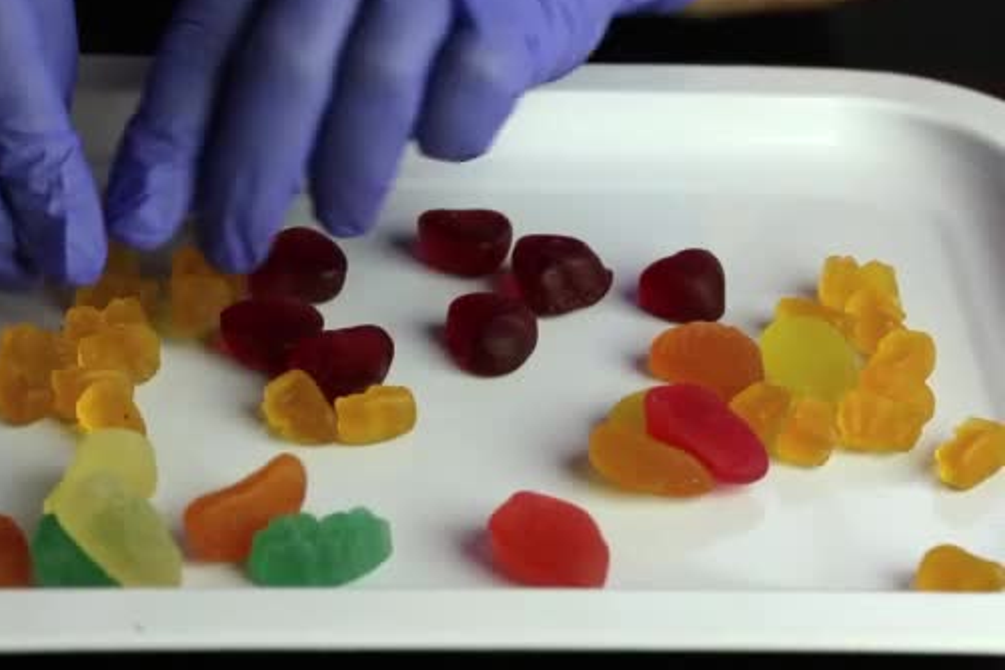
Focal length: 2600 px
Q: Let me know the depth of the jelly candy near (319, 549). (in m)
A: about 0.497 m
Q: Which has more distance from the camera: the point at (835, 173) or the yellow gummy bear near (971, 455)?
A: the point at (835, 173)
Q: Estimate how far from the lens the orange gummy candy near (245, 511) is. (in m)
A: about 0.505 m
